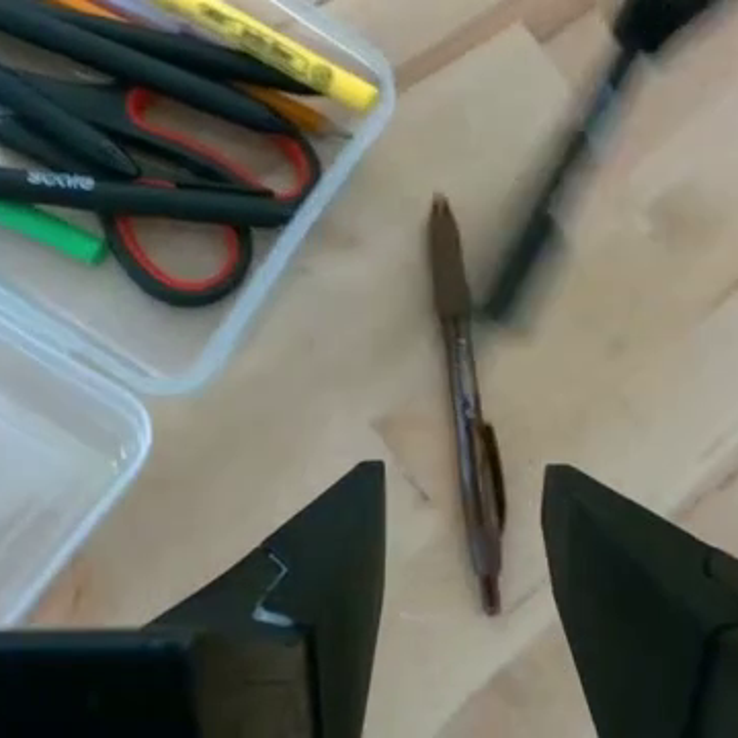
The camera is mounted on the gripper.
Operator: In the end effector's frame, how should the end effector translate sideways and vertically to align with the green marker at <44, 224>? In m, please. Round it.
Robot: left 0.12 meters, up 0.03 meters
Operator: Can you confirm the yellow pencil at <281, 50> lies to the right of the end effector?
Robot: no
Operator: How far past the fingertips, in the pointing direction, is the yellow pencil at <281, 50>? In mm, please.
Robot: approx. 132 millimeters
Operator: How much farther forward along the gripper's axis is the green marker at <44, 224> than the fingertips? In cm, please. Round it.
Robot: approx. 11 centimeters
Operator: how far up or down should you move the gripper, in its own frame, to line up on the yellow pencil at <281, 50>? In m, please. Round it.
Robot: up 0.08 meters
